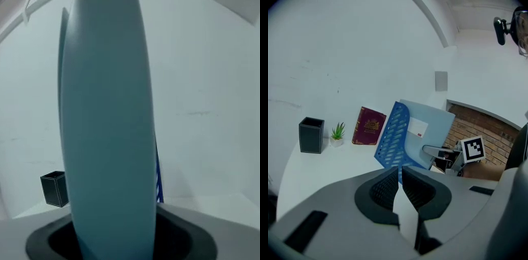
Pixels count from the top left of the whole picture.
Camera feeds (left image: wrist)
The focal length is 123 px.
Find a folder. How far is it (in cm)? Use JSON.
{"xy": [107, 147], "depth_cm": 5.9}
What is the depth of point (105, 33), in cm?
6.4
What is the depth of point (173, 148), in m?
0.405
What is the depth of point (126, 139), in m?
0.061
